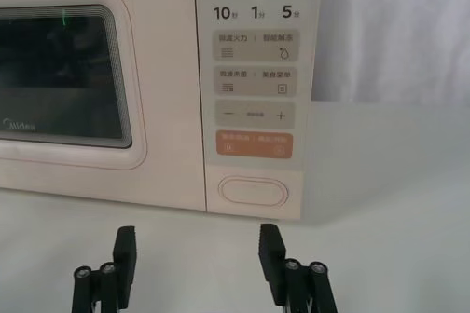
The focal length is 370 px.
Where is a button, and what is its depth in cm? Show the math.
Position in the image: (240, 190)
Opposite edges: (219, 188), (288, 194)
Span in pixels = √((288 - 219)² + (194 - 188)²) = 69 px
Actual span ≈ 5.7 cm
Depth = focal length × actual span / span in pixels = 370 × 5.7 / 69 = 30.6 cm
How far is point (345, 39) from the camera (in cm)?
58.3
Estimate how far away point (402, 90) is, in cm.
59.7
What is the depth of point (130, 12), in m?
0.267
